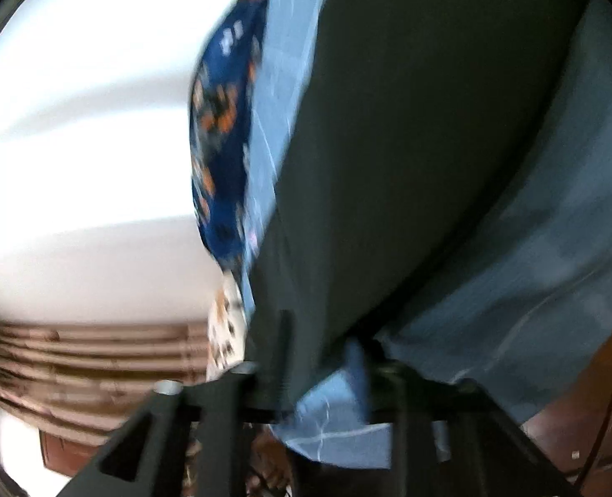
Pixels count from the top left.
Prompt: Which one is more distant from the lens: point 124,218 or point 105,151?
Response: Point 124,218

Prompt: Depth estimate for point 143,331, please. Roughly is fine.
Response: 114 centimeters

Prompt: So how much further back is point 127,392 than point 112,261, then? Roughly is fine.
Response: 13 centimeters

Prompt: Point 212,155 and point 147,344: which one is nearer to the camera?
Response: Point 212,155

Prompt: Let me check the distance from point 105,151 to point 147,344. Roughly is fine.
Response: 109 centimeters

